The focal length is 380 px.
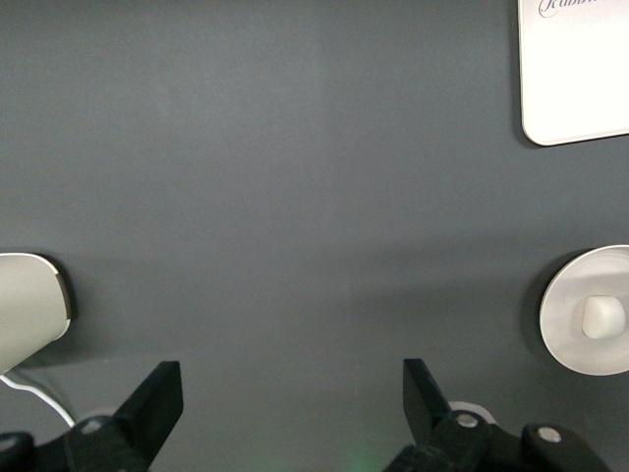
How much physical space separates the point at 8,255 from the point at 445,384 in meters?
0.669

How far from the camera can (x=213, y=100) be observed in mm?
502

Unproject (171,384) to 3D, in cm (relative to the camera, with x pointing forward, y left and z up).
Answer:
(14.1, 5.4, -5.4)

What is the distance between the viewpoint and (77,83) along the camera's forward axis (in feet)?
1.634

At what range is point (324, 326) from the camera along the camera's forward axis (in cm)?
57.0

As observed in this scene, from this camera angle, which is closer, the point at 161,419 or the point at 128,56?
the point at 161,419

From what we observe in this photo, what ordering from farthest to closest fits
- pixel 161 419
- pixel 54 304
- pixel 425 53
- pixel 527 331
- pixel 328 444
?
pixel 328 444, pixel 527 331, pixel 54 304, pixel 425 53, pixel 161 419

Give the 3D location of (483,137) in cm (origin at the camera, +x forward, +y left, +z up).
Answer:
(50.9, -22.2, 13.8)

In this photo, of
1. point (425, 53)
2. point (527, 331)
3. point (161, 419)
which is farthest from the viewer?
point (527, 331)

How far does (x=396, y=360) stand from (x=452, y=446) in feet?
1.680

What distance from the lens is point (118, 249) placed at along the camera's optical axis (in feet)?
1.793

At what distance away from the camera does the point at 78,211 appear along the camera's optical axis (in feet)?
1.756

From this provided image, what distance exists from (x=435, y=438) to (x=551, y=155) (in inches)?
20.90

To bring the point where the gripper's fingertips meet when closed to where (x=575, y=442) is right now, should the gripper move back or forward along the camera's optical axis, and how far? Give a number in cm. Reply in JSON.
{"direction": "back", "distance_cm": 7.0}

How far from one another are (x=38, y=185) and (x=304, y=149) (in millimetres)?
374

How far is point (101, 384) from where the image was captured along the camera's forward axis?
59.5cm

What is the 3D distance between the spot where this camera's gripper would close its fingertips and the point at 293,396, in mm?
470

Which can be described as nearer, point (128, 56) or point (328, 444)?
point (128, 56)

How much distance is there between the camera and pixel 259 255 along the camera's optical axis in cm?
54.7

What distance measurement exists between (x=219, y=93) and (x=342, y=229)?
0.245 m

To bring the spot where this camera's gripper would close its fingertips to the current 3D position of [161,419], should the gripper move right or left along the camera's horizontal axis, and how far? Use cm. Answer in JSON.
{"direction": "left", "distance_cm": 4.4}

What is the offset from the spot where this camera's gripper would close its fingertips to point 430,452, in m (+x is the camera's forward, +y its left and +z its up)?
(-0.078, -0.036, 0.014)

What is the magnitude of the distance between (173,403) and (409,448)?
0.095 meters

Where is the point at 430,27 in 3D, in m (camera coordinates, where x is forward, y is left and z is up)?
(0.481, -0.144, 0.271)

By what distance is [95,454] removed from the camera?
9.0 centimetres

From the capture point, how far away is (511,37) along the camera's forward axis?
1.584ft

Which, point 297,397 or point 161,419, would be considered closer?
point 161,419
